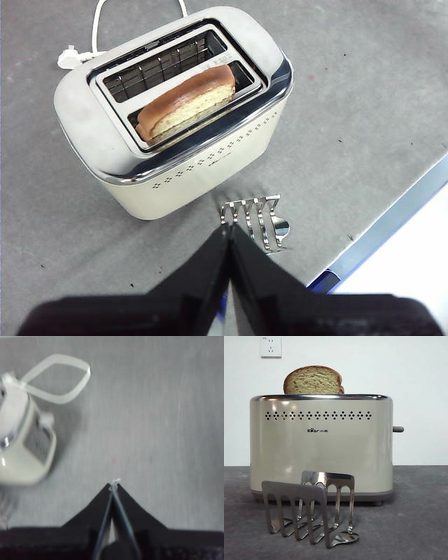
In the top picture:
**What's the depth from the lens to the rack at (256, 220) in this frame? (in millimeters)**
~478 mm.

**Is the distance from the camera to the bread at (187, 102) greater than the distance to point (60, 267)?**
No.

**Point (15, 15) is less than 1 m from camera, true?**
Yes.

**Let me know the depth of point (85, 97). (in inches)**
~12.8 in.

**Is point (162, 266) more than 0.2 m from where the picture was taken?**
Yes.

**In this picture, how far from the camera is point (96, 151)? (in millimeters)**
~304 mm.

